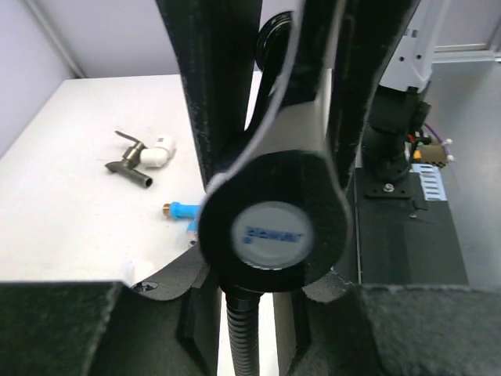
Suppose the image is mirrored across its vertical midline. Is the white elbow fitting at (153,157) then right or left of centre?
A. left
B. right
B
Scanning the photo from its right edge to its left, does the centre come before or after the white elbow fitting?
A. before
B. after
A
